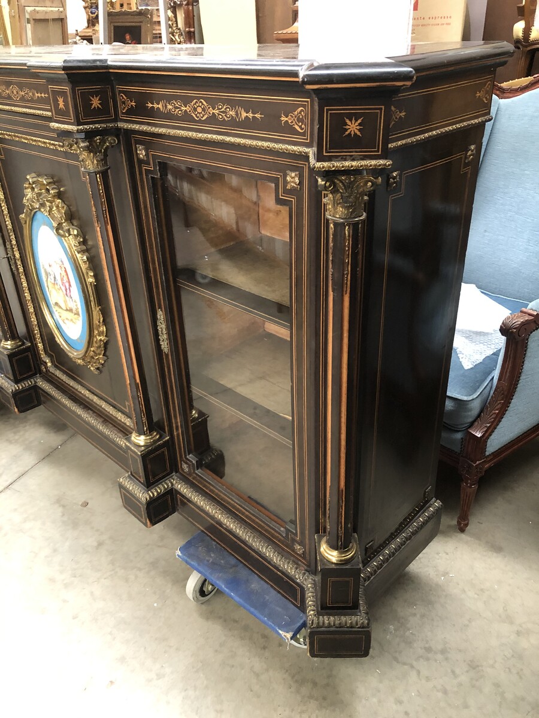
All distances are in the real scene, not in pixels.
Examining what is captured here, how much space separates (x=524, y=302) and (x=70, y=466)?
1648 millimetres

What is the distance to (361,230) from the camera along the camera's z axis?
74 centimetres

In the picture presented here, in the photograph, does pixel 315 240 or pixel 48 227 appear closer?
pixel 315 240

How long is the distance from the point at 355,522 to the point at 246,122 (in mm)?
713

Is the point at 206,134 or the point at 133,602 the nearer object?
the point at 206,134

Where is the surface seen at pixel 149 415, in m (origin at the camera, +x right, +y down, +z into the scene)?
(-0.28, 0.13, 1.31)

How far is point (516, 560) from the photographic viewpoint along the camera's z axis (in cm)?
148

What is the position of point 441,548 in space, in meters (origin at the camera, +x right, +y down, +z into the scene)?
(0.47, 0.52, 1.52)

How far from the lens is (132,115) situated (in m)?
0.97

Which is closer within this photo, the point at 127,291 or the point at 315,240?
the point at 315,240

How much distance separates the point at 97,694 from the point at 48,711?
10 centimetres

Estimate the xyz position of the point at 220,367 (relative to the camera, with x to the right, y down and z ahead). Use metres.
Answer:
(-0.11, 0.02, 1.21)

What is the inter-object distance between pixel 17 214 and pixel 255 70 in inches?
40.3

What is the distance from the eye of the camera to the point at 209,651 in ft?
4.16

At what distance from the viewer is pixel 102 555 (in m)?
1.53

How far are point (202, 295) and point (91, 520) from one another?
35.3 inches

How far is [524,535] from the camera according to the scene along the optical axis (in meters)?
1.55

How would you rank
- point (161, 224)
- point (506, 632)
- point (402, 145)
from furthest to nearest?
1. point (506, 632)
2. point (161, 224)
3. point (402, 145)

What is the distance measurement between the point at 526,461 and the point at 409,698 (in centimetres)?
93

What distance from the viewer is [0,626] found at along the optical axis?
4.43 ft

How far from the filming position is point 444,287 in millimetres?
1018

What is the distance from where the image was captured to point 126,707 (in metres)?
1.17

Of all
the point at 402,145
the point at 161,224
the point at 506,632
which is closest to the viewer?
the point at 402,145
